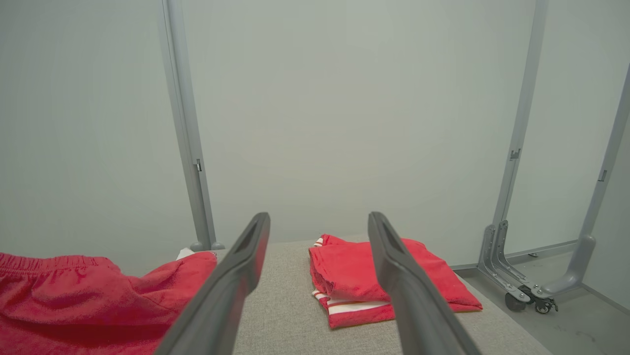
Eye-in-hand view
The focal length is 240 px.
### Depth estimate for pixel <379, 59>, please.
In camera coordinates, pixel <379, 59> has a depth of 684 millimeters.

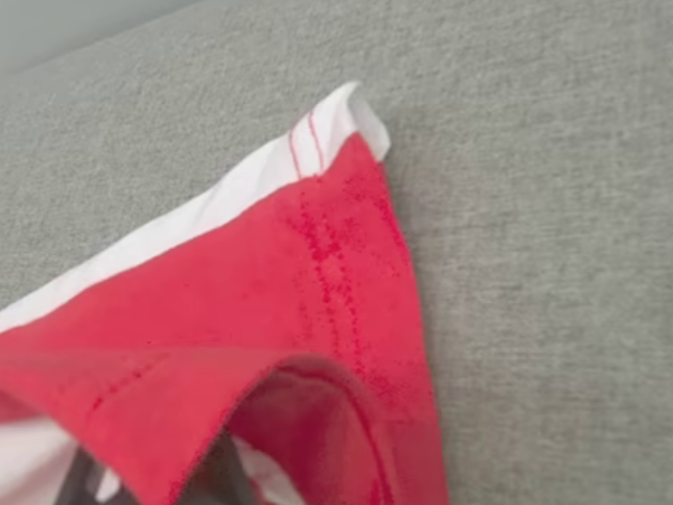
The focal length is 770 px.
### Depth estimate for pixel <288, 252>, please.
In camera coordinates, pixel <288, 252> has a depth of 164 millimeters.

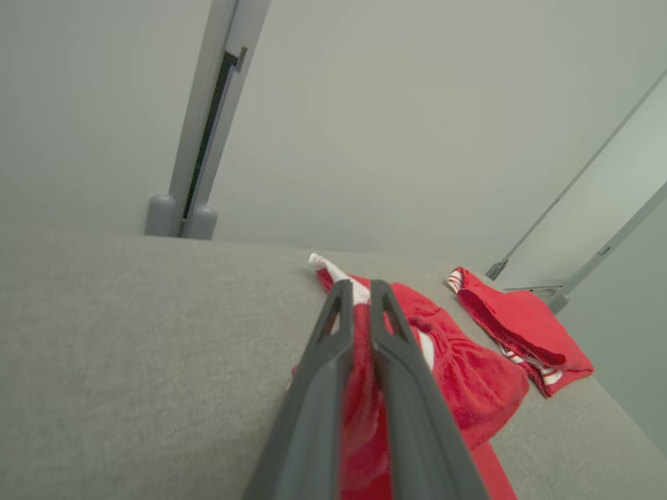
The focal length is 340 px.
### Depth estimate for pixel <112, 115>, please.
In camera coordinates, pixel <112, 115> has a depth of 505 millimeters.

